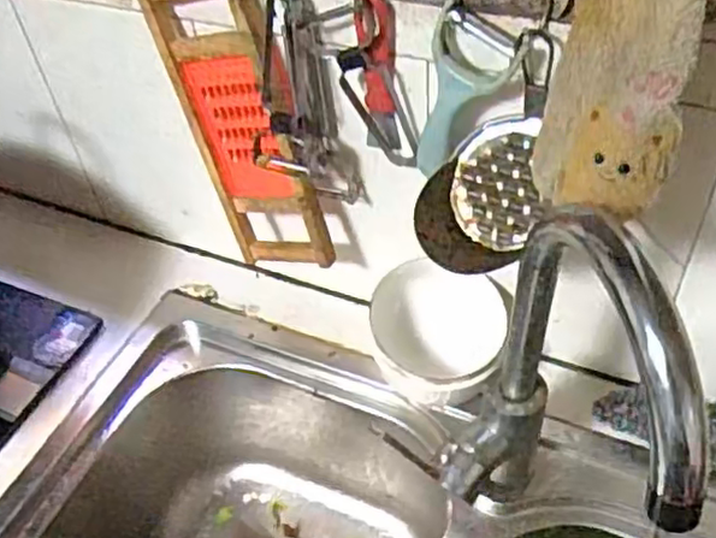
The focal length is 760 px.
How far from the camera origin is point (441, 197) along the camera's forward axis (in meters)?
0.54

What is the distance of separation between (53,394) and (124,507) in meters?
0.13

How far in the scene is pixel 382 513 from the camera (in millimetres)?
787

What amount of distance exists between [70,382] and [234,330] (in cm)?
16.1

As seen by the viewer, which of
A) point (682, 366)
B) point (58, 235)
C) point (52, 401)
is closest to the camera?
point (682, 366)

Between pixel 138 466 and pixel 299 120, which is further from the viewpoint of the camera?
pixel 138 466

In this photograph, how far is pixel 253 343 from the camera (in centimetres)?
72.9

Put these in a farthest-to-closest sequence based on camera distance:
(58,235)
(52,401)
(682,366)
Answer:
(58,235) > (52,401) > (682,366)

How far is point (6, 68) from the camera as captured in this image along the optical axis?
0.73 metres

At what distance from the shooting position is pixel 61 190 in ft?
2.68

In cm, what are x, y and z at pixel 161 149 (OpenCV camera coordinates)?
(-19.2, -11.7, 74.1)

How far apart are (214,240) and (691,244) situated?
18.47 inches

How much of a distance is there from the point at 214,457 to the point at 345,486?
0.479ft

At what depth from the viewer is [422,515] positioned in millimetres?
735

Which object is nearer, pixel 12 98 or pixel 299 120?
pixel 299 120

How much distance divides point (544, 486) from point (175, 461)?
1.235ft

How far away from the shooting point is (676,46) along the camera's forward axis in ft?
1.22

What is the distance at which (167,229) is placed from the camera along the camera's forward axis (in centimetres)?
81.7

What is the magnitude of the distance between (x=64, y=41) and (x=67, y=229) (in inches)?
10.03

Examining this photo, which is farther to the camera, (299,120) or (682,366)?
(299,120)

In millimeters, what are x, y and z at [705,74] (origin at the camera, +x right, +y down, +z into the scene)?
(203, -113, 449)

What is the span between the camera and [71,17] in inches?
25.63

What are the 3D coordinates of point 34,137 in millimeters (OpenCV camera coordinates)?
(-340, -138, 792)
